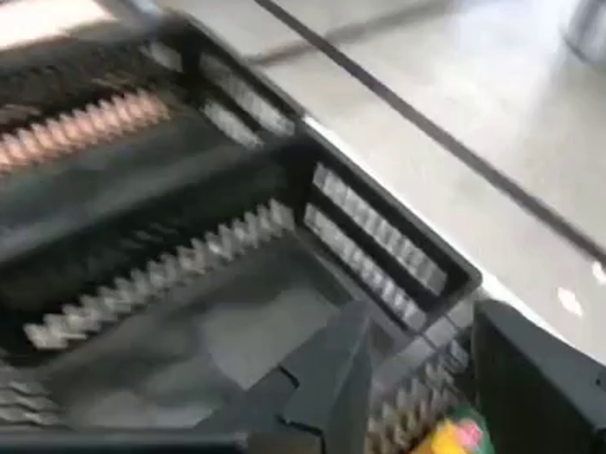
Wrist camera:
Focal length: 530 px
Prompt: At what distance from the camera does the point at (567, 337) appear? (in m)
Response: about 1.293 metres

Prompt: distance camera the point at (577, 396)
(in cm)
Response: about 6.1 centimetres

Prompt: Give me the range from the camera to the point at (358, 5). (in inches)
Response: about 91.7 inches

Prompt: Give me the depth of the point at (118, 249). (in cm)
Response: about 20.9 centimetres

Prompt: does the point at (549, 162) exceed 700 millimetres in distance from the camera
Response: yes

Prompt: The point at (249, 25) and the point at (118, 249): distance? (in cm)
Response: about 213.9 centimetres

